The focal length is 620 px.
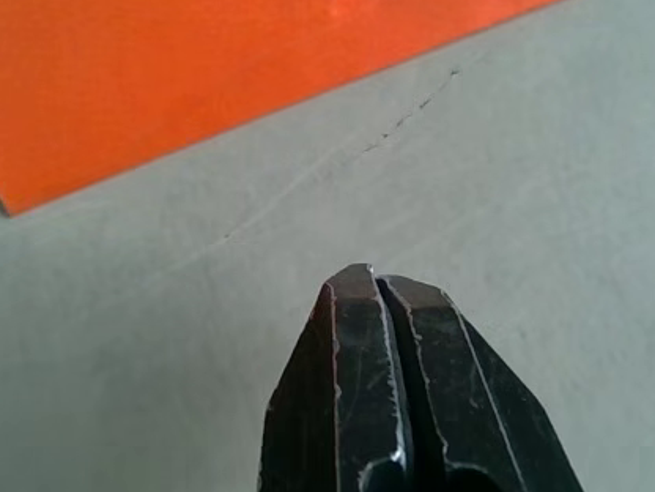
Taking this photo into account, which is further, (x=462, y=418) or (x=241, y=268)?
(x=241, y=268)

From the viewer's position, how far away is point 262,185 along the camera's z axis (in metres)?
0.139

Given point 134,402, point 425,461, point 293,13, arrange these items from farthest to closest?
1. point 293,13
2. point 134,402
3. point 425,461

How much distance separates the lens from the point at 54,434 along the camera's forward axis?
12.1cm

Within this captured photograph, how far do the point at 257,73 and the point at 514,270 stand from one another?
0.238ft

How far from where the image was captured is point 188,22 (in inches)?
5.55

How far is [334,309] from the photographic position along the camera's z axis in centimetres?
7.8

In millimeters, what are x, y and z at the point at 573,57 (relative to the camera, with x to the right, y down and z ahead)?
(60, -46, 146)

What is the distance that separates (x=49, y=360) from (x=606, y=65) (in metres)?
0.142

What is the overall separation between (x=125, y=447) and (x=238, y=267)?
41 mm

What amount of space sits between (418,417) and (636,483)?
7.4cm

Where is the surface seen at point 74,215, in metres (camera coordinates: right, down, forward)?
(-0.056, -0.007, 0.137)

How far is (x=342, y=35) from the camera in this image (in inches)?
5.71

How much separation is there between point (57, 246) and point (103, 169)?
0.019 m

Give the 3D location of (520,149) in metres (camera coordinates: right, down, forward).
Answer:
(0.044, -0.022, 0.139)

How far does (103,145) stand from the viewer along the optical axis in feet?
0.446

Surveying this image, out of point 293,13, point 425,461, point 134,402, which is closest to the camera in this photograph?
point 425,461

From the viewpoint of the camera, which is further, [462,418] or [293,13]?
[293,13]

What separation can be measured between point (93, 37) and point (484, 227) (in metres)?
0.097

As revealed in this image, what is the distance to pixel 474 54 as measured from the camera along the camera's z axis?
0.148 m

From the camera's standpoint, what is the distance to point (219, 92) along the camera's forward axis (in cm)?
14.0

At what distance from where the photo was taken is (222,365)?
0.410 feet
